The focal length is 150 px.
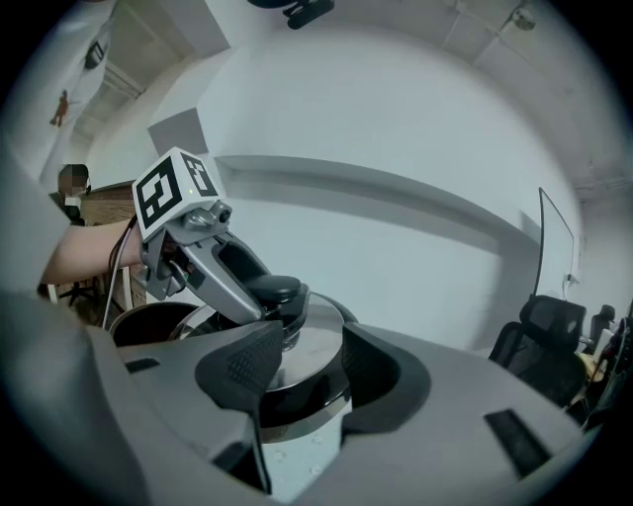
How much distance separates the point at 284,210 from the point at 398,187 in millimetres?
515

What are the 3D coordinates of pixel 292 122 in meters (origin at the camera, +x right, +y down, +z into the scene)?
(-0.096, -0.516, 0.487)

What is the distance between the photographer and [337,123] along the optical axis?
0.48 m

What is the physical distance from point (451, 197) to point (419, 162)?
0.21m

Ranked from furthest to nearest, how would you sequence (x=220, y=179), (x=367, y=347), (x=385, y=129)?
(x=220, y=179)
(x=385, y=129)
(x=367, y=347)

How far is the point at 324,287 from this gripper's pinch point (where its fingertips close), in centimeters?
56.8

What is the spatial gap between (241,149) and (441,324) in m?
1.28

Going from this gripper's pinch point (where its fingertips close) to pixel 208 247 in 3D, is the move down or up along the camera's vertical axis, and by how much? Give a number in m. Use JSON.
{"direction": "up", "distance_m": 0.056}

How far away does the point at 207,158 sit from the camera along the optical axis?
491mm

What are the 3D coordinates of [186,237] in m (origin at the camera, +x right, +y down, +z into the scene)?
(-0.116, -0.011, 0.109)

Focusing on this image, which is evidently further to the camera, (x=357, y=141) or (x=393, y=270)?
(x=393, y=270)

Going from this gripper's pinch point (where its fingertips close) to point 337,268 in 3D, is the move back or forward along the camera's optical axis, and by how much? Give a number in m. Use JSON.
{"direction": "forward", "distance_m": 0.549}

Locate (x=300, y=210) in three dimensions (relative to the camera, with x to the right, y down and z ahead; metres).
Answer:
(-0.072, -0.179, 0.660)

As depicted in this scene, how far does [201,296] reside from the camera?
0.360ft

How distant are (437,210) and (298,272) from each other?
0.75m

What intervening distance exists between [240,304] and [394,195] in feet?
2.39

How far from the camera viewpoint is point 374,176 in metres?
0.53

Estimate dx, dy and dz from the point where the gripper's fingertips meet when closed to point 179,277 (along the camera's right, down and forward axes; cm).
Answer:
(-12.0, -2.8, 0.3)

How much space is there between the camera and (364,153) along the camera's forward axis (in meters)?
0.47

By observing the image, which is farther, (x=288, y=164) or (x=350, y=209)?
(x=350, y=209)

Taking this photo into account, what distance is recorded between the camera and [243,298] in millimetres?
117

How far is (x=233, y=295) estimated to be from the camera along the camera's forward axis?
0.11 metres

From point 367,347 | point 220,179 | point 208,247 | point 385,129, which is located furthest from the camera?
point 220,179

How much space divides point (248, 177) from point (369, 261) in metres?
0.71

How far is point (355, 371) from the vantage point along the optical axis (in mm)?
82

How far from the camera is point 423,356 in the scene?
0.05 m

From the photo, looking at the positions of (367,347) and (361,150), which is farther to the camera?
(361,150)
